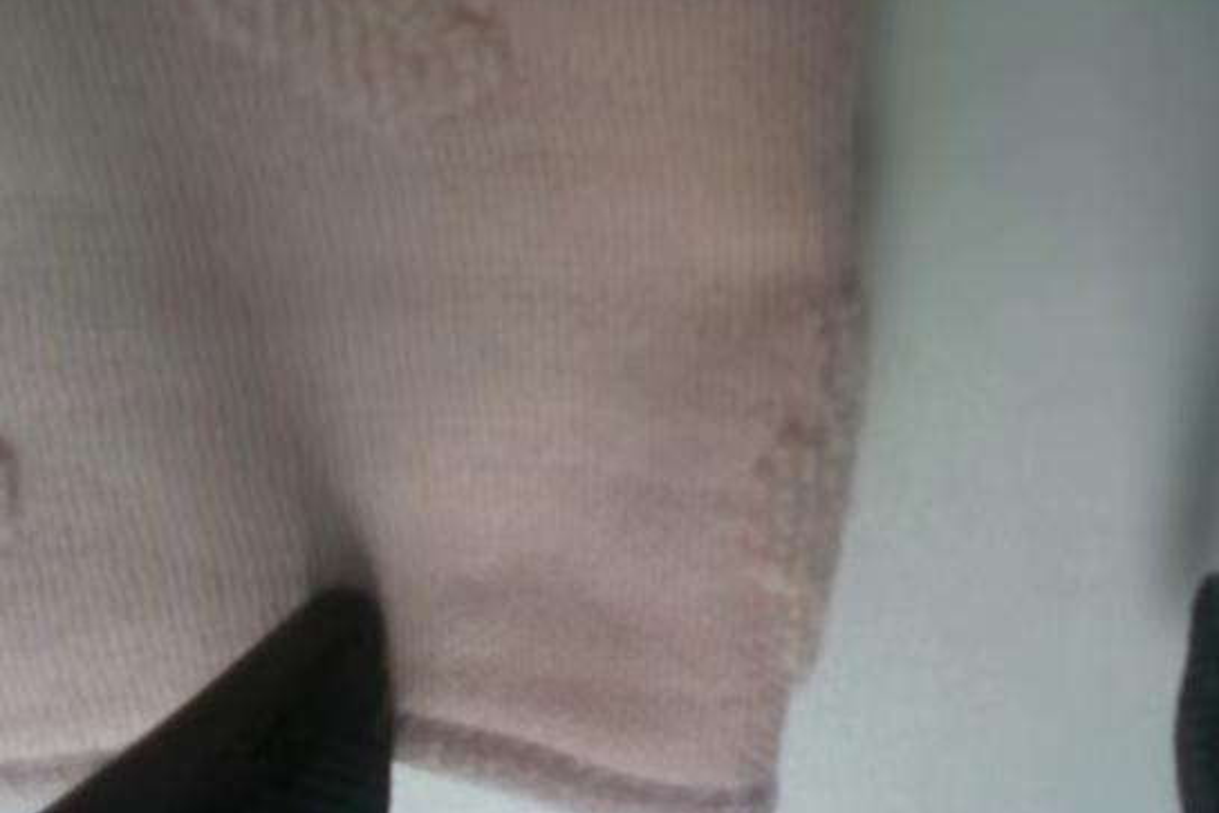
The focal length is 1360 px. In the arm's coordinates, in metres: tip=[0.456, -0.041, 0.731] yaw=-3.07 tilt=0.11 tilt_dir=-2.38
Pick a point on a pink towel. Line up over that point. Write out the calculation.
Pink towel: pixel (426, 79)
Spot straight below the gripper: (766, 635)
Offset right in the image ≈ -0.025 m
Offset up in the image ≈ 0.052 m
Image right, in the arm's axes = (cos(yaw), sin(yaw)) = (cos(-3.07), sin(-3.07)) = (-0.997, -0.072)
Image up, in the arm's axes = (-sin(yaw), cos(yaw)) = (0.072, -0.997)
Move = offset right × image right + offset up × image up = -0.025 × (-0.997, -0.072) + 0.052 × (0.072, -0.997) = (0.029, -0.050) m
Goal = tip + move = (0.456, -0.041) + (0.029, -0.050) = (0.485, -0.091) m
Length of the move = √(0.029² + (-0.050)²) = 0.058 m
Lined up to begin with (within 0.02 m)? 0.058 ≥ 0.02, so no
